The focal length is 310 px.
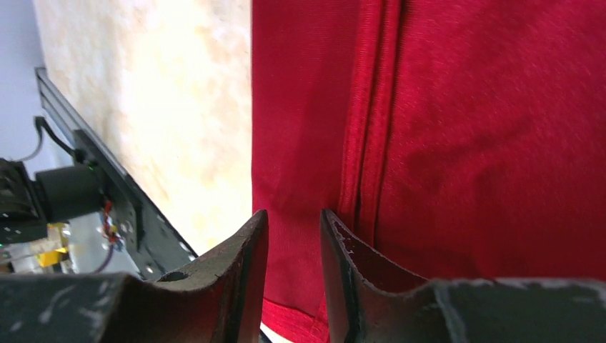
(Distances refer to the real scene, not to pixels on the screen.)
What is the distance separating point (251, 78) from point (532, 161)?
0.122 metres

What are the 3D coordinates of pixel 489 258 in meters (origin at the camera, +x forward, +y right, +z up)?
(0.105, 0.064, -0.029)

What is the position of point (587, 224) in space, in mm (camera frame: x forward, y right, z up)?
(85, 79, -14)

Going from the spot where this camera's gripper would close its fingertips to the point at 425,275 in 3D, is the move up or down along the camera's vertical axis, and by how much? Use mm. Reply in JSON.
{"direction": "down", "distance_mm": 20}

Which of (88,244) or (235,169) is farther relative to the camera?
(88,244)

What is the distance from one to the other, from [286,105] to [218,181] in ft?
0.311

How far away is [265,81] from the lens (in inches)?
5.87

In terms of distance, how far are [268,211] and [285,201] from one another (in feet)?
0.050

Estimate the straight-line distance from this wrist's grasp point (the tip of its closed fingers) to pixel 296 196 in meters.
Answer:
0.010

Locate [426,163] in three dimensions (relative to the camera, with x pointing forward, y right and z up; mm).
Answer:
(110, 44, 3)

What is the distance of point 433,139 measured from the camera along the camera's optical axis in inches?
4.18

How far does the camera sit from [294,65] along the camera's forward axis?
13.8 cm

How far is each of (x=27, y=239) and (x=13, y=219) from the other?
38 millimetres

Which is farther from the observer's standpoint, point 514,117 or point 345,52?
point 345,52

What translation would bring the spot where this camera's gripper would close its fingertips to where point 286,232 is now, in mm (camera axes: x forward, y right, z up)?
(16, -5, -11)

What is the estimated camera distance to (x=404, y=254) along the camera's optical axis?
0.412 ft

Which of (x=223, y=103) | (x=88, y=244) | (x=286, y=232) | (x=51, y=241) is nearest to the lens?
(x=286, y=232)

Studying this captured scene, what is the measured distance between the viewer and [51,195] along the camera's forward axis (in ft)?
1.083

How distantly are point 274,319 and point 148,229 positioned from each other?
21.0cm

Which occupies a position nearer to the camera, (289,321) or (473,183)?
(473,183)

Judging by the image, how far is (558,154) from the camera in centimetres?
8.6

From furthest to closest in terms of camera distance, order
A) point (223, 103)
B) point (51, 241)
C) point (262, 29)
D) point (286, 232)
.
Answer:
point (51, 241) > point (223, 103) > point (286, 232) > point (262, 29)

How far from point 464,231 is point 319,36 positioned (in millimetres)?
93

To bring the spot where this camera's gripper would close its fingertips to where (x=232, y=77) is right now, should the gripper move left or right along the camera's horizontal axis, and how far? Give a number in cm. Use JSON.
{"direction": "left", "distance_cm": 3.7}

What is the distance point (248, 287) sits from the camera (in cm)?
8.5

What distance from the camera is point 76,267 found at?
72.2cm

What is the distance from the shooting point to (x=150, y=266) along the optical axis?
1.106ft
